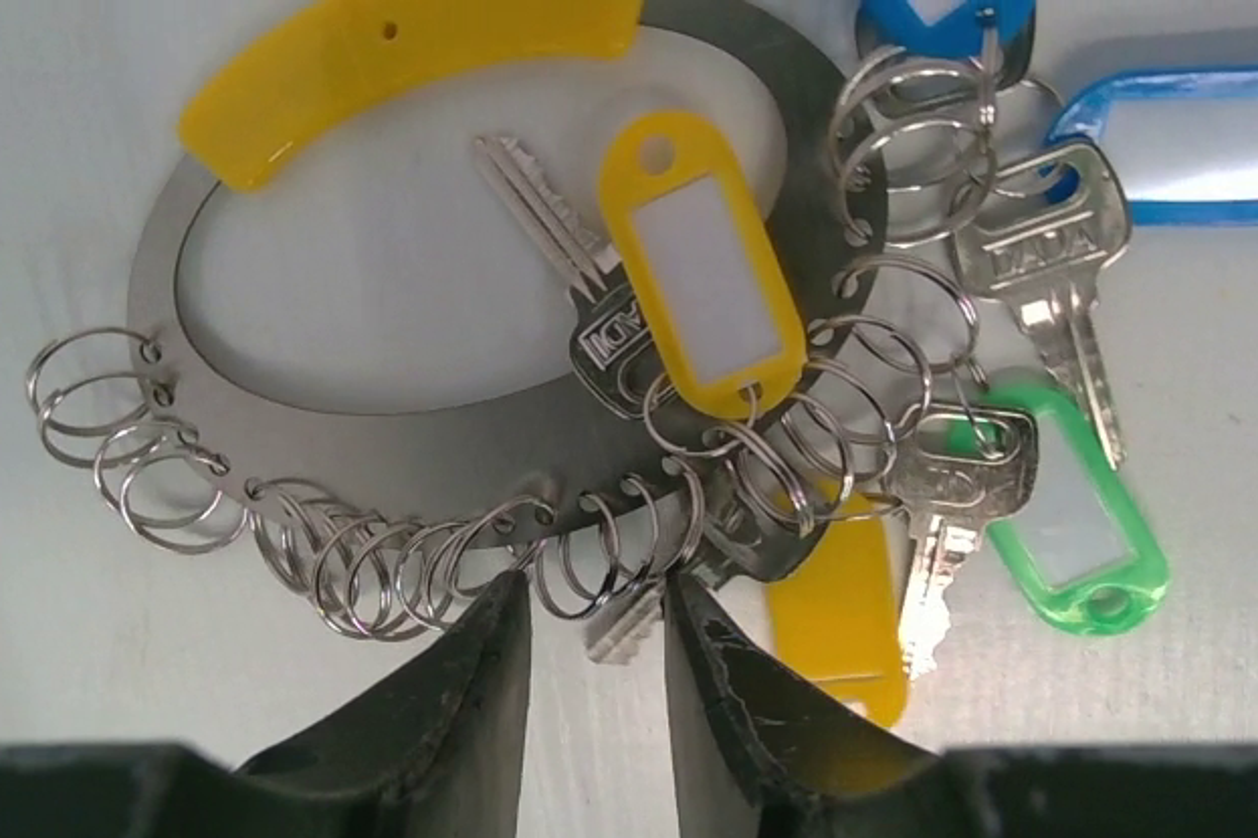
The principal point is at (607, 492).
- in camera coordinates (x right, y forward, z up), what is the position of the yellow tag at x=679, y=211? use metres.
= [0.011, 0.133, 0.043]
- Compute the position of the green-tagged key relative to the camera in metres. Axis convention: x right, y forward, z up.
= [0.079, 0.145, -0.009]
